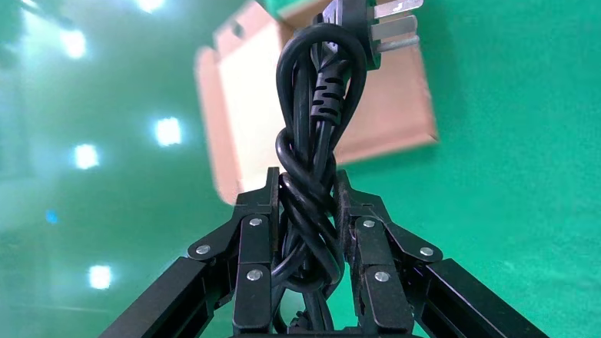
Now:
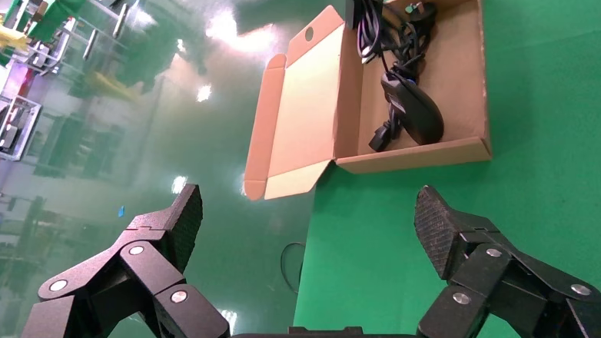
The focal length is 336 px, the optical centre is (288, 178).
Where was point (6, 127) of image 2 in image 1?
out of view
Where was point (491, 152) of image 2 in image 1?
[434, 137]
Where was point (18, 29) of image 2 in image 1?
out of view
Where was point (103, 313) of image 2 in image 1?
on the gripper
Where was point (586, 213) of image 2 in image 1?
[505, 177]
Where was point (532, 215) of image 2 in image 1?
[470, 183]
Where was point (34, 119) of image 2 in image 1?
out of view
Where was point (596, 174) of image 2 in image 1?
[509, 147]
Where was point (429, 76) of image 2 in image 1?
[370, 70]
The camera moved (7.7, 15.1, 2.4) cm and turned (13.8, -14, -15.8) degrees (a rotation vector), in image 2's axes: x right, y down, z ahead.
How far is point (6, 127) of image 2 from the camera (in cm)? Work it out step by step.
In image 1: out of view, so can't triangulate
Estimated depth ~ 410.2 cm
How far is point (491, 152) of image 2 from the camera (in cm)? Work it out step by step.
In image 1: (434, 137)
Lens distortion: small
Without the rotation = (434, 137) rotated by (-13.8, 14, 15.8) degrees = (543, 279)
Parallax in y = 279 - 152 = 127 px
Pixels from centre = 279 - 178 = 101 px
Depth = (focal length * move down - pixels from centre * move ahead) / parallax = (336 * 15.1 - 101 * 2.4) / 127 = (5073.6 - 242.4) / 127 = 4831.2 / 127 = 38.0 cm
